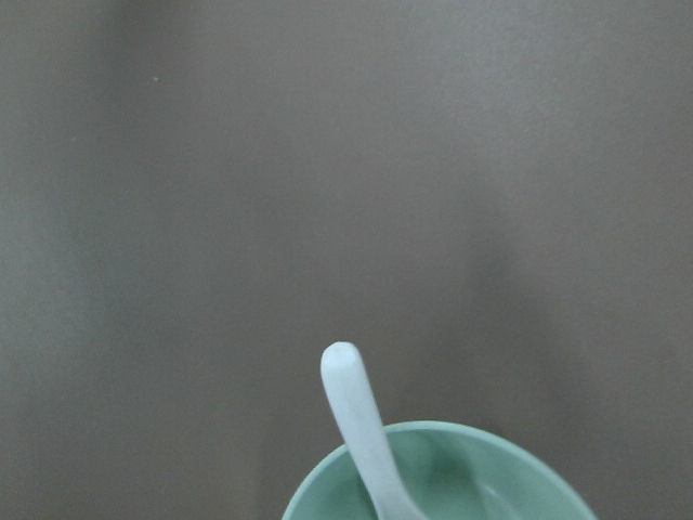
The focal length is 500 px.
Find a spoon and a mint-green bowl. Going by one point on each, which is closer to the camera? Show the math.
Spoon: pixel (374, 444), depth ≈ 20.6 cm
Mint-green bowl: pixel (462, 473), depth ≈ 22.9 cm
Depths: 20.6 < 22.9
Answer: spoon
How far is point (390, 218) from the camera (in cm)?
27.0
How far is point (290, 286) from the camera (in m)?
0.28
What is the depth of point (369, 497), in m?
0.24
